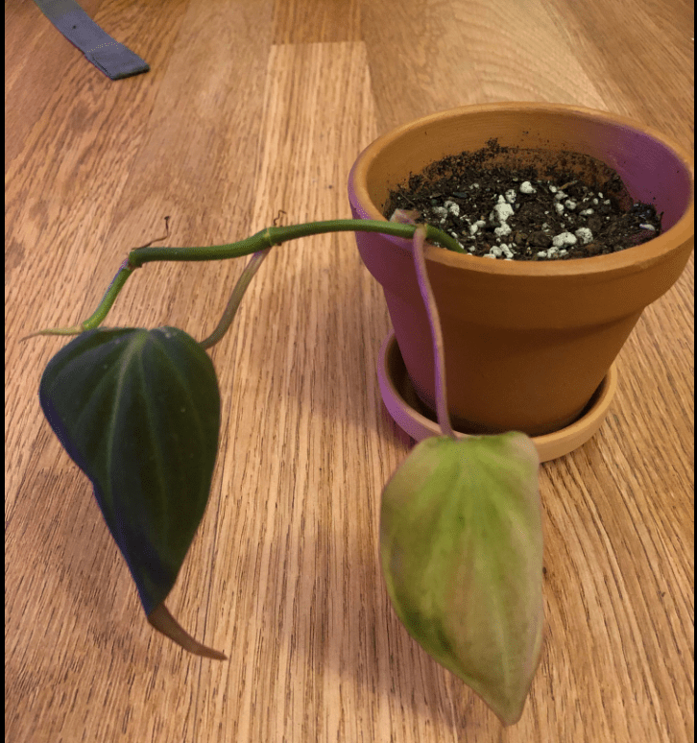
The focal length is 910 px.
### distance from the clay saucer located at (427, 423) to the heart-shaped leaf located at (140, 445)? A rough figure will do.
0.16 m

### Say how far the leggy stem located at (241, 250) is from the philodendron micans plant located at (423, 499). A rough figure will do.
0.10 m

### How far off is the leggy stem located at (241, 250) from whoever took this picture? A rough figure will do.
0.29 m

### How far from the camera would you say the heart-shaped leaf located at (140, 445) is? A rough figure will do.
0.25 m

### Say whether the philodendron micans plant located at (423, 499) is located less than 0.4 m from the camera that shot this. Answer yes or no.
yes

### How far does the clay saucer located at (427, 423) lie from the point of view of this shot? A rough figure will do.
0.39 m

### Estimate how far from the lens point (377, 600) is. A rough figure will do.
0.35 m

